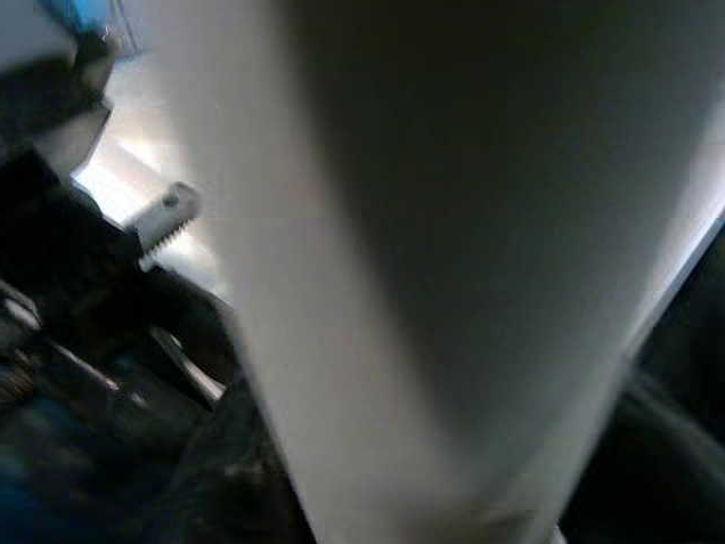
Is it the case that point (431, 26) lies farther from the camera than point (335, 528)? no
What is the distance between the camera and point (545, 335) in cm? 7
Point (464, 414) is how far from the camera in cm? 7
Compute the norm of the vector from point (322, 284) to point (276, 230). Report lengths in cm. 1
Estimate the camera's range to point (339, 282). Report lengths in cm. 6
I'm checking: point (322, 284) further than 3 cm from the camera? yes
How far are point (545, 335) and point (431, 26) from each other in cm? 4
